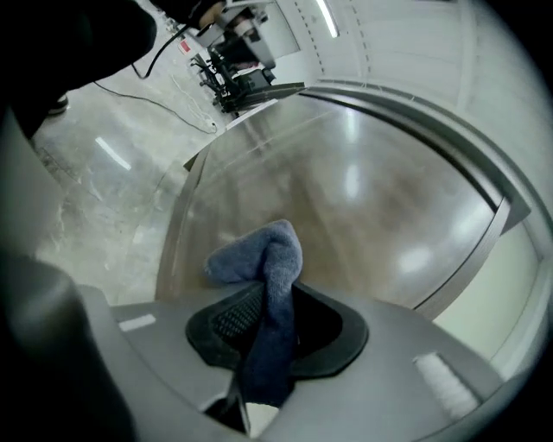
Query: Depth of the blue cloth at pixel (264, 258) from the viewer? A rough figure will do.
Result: 105 millimetres
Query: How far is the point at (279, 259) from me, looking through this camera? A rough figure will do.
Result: 99 millimetres
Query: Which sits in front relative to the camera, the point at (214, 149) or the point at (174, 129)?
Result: The point at (214, 149)
